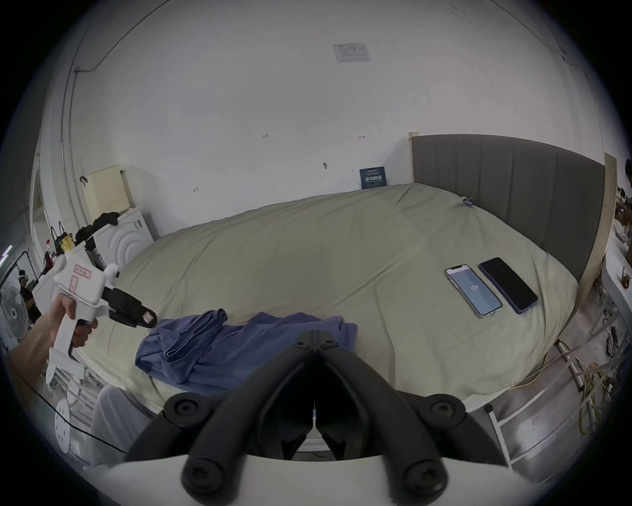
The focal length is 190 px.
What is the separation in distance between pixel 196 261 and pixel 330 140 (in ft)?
3.388

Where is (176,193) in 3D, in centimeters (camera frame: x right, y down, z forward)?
(-113.4, -48.8, 119.2)

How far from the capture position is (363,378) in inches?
2.44

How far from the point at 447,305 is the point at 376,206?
54.0 centimetres

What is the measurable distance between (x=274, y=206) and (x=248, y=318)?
0.858 meters

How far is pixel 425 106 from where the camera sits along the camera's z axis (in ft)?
2.899

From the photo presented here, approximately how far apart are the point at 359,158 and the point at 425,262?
968 millimetres

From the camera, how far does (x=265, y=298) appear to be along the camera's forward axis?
0.401 meters

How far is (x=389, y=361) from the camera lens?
9.08 inches

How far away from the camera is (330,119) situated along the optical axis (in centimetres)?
99.0

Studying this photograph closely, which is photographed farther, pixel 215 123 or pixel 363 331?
pixel 215 123

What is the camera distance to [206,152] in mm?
1060

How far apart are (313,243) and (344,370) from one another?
1.674 feet

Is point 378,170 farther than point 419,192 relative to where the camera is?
Yes

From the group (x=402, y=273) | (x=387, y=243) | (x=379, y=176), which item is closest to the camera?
(x=402, y=273)

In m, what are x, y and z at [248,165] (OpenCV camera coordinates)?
(-0.464, -0.595, 1.130)

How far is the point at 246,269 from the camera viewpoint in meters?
0.519

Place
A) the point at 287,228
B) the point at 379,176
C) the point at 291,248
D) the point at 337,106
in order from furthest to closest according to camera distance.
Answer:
the point at 379,176, the point at 337,106, the point at 287,228, the point at 291,248

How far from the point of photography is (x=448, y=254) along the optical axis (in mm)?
393

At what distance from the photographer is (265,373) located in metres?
0.065

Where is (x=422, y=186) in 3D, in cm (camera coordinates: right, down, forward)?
(57.7, -36.2, 86.9)

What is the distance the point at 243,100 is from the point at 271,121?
0.851 feet

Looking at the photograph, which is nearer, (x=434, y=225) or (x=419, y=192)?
(x=434, y=225)
